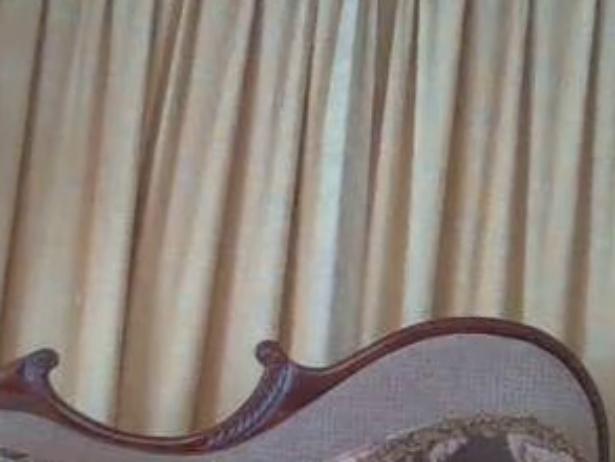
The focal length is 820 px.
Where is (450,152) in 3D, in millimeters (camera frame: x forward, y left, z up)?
(2621, -431, 234)

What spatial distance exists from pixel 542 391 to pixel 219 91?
1.345m

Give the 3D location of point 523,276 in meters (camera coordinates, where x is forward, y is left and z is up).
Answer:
(2.580, -0.653, -0.144)

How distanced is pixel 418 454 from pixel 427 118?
4.040 feet

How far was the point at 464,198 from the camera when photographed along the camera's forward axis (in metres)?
2.611

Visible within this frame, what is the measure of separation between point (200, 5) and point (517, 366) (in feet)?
4.923

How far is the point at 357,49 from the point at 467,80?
0.350 m

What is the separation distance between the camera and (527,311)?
100.40 inches

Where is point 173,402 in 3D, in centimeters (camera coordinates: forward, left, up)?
(248.9, 41.7, -53.1)

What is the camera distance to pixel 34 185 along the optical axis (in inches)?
101.61

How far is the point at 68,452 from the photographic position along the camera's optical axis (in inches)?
73.26

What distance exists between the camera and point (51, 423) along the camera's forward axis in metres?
1.930

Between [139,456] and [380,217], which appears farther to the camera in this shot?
[380,217]

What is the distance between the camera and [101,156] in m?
2.591

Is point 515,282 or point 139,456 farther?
point 515,282

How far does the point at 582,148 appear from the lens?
2.628 meters

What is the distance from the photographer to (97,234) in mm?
2556

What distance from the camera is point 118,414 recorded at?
247.3 cm

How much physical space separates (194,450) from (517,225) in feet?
4.112

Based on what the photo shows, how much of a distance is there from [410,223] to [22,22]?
138.8 centimetres

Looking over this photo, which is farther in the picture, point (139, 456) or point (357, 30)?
point (357, 30)
